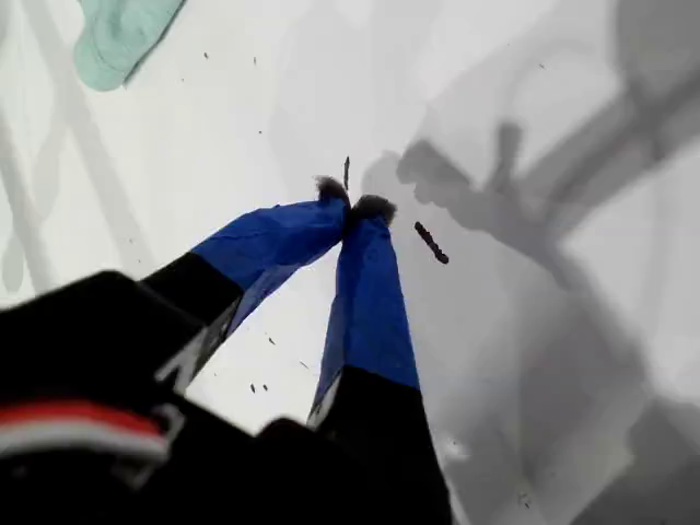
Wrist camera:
Input: Who's closer to the camera, the surface at column 559, row 452 or the surface at column 265, row 42?
Output: the surface at column 559, row 452
Input: For the log: distance between the surface at column 265, row 42 and the surface at column 451, row 44? A rough figure will do.
Output: ~7 centimeters
Input: So how far away from us is the surface at column 451, row 44 in this picture? A rough figure will do.
Output: ~14 centimeters
Input: Is the surface at column 26, row 219 nearer to the camera than the surface at column 603, row 283, or the other way round?
Output: the surface at column 603, row 283
